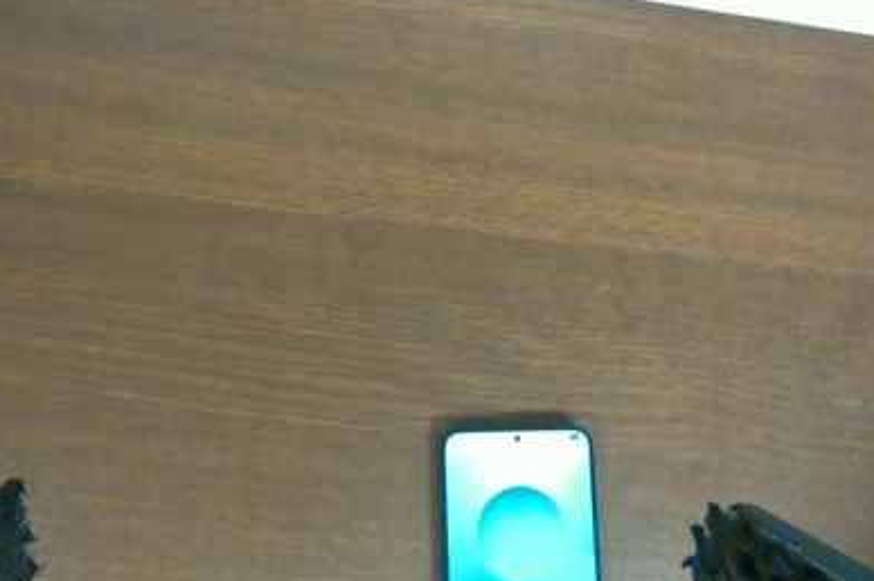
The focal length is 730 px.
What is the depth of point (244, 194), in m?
0.379
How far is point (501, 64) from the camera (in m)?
0.408
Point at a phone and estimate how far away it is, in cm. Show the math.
Position in the image: (519, 471)
Endpoints: (444, 557), (597, 553)
Size in pixels = √((597 - 444)² + (557 - 553)²) = 153 px
Real size ≈ 7.5 cm
Distance = focal length × real size / size in pixels = 730 × 7.5 / 153 = 35.8 cm
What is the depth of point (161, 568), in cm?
34.2
